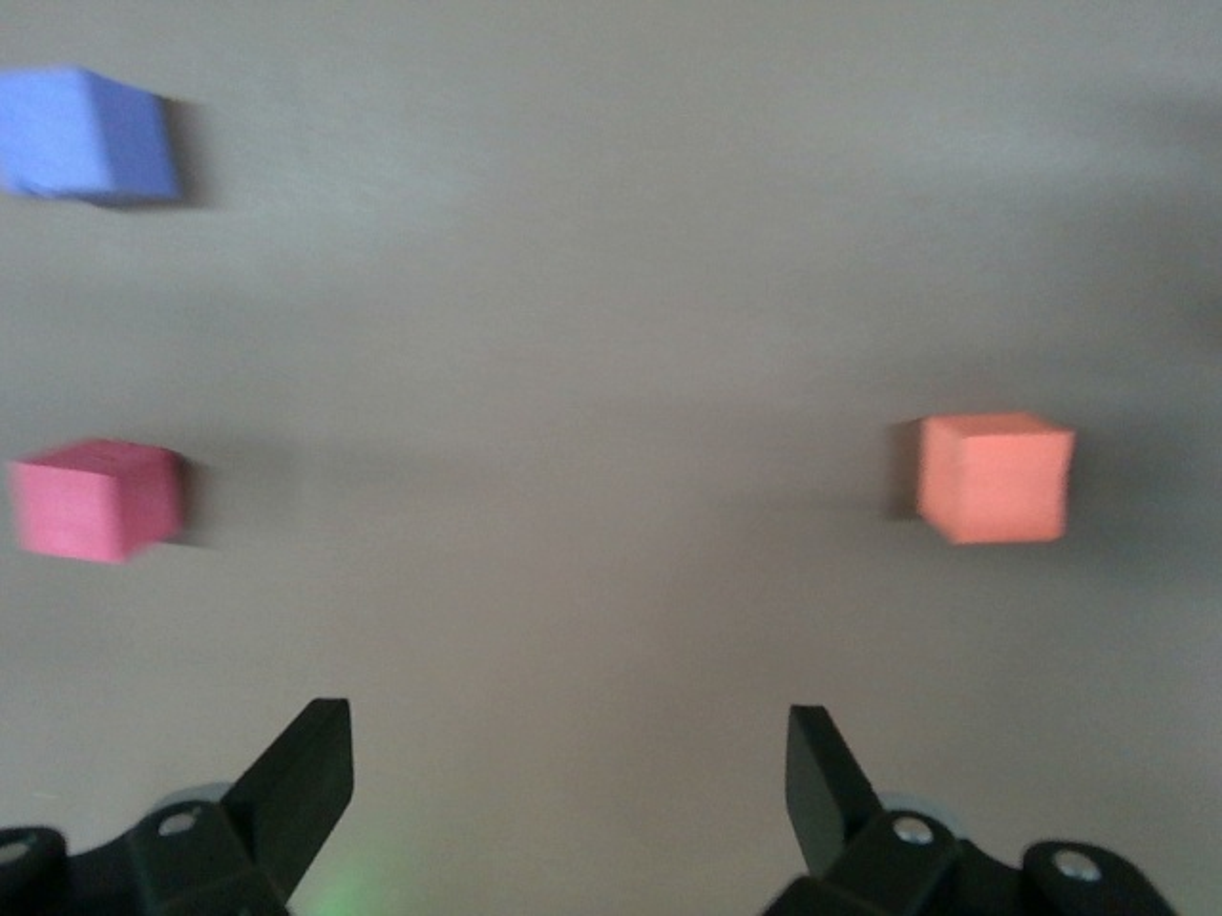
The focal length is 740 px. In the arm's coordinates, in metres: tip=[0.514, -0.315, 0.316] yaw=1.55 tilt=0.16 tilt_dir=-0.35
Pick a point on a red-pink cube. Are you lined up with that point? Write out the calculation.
Red-pink cube: at (96, 500)
Going straight down, the gripper lands at: (626, 443)
Offset right in the image ≈ -0.322 m
Offset up in the image ≈ -0.022 m
Image right, in the arm's axes = (cos(yaw), sin(yaw)) = (cos(1.55), sin(1.55)) = (0.021, 1.000)
Image up, in the arm's axes = (-sin(yaw), cos(yaw)) = (-1.000, 0.021)
Move = offset right × image right + offset up × image up = -0.322 × (0.021, 1.000) + (-0.022) × (-1.000, 0.021) = (0.015, -0.322) m
Target = tip + move = (0.514, -0.315) + (0.015, -0.322) = (0.529, -0.637) m
Distance to move = √(0.015² + (-0.322)²) = 0.322 m
Lined up (within 0.02 m)? 0.322 ≥ 0.02, so no
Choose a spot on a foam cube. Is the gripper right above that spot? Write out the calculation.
Foam cube: at (995, 468)
Going straight down, the gripper lands at: (626, 443)
Offset right in the image ≈ 0.208 m
Offset up in the image ≈ -0.003 m
Image right, in the arm's axes = (cos(yaw), sin(yaw)) = (cos(1.55), sin(1.55)) = (0.021, 1.000)
Image up, in the arm's axes = (-sin(yaw), cos(yaw)) = (-1.000, 0.021)
Move = offset right × image right + offset up × image up = 0.208 × (0.021, 1.000) + (-0.003) × (-1.000, 0.021) = (0.007, 0.208) m
Target = tip + move = (0.514, -0.315) + (0.007, 0.208) = (0.521, -0.107) m
Distance to move = √(0.007² + 0.208²) = 0.208 m
Lined up (within 0.02 m)? 0.208 ≥ 0.02, so no
